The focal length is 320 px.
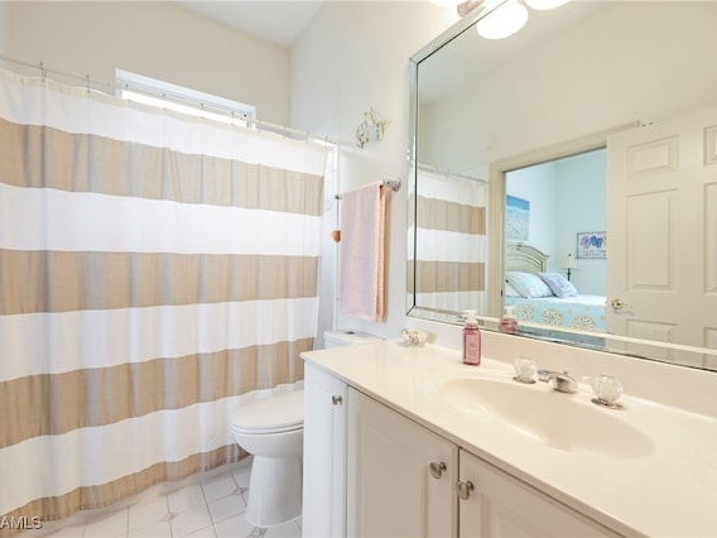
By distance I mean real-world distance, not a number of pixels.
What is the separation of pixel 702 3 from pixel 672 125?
26 centimetres

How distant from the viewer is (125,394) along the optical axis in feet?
4.61

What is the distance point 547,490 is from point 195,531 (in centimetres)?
151

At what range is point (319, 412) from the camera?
105cm

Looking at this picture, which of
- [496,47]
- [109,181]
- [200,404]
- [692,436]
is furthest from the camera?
[200,404]

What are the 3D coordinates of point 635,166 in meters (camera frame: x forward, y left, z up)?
(0.81, -0.69, 0.26)

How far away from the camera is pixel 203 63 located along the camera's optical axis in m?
2.22

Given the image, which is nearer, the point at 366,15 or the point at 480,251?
the point at 480,251

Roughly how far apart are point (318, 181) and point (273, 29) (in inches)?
53.9

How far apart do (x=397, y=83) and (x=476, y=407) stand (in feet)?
4.64

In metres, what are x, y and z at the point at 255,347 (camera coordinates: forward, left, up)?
(1.73, 0.55, -0.42)

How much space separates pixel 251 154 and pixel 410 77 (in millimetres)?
856

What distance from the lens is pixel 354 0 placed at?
179cm

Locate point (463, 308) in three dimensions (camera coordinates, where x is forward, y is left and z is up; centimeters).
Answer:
(124, -40, -15)

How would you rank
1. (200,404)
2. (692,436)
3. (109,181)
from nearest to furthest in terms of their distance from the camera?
(692,436), (109,181), (200,404)

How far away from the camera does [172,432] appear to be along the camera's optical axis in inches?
59.9

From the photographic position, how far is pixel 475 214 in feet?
4.02

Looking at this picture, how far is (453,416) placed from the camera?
704 millimetres

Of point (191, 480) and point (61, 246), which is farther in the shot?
point (191, 480)

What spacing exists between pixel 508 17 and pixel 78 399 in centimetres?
216

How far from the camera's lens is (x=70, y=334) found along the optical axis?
4.21ft

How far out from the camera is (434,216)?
4.55ft

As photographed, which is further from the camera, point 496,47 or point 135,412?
point 135,412
